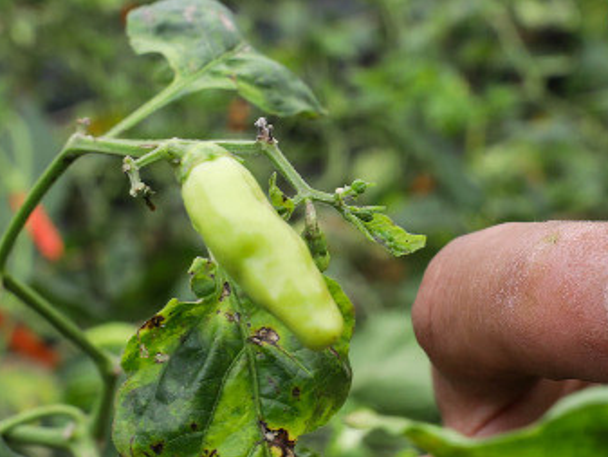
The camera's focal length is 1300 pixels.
**Question:** How far does the surface at (307, 311) sit from the green chili pepper @ (258, 246), in mm? No need to be exact. Format: JSON
**Answer:** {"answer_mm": 8}

**Question:** How far is the green chili pepper @ (258, 246) from where the picture was taken, in mm? No need to be exact. Format: JSON
**Answer:** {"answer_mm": 132}

**Question:** What's the distance to the surface at (273, 452) from the camera position, in mm? No need to be exact. Format: JSON
**Answer:** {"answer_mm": 146}

**Question:** Please tell me the depth of the surface at (163, 419) as seen from the camera. Report lengths in mm. No need to be exact. Format: JSON
**Answer:** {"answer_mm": 144}

**Question:** depth from camera for the surface at (307, 311)
Report lengths in mm. No need to be exact. Format: JSON
**Answer:** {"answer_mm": 132}

**Question:** What's the depth to the surface at (204, 445), in mm? No need to be exact. Format: JSON
**Answer:** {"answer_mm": 145}

**Question:** What is the true 3D distance from the surface at (163, 419) to the surface at (273, 452), in mm? No need to be exact. Format: JSON
**Answer:** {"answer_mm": 13}

